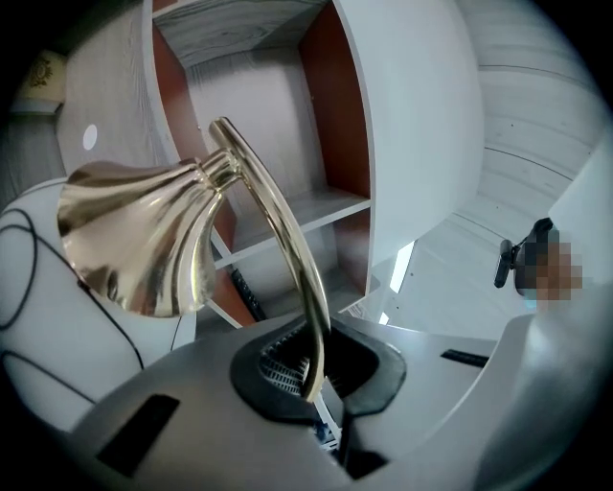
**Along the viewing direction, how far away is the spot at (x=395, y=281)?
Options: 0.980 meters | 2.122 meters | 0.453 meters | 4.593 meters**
2.122 meters

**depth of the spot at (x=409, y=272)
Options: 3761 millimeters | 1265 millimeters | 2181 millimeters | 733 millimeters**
2181 millimeters

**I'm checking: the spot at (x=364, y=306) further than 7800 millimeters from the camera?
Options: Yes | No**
No

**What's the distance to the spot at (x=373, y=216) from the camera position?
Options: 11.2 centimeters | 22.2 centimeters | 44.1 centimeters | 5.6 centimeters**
22.2 centimeters

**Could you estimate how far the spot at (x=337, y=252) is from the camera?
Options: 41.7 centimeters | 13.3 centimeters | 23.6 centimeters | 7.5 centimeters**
41.7 centimeters

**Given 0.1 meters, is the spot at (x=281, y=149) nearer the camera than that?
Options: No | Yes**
No

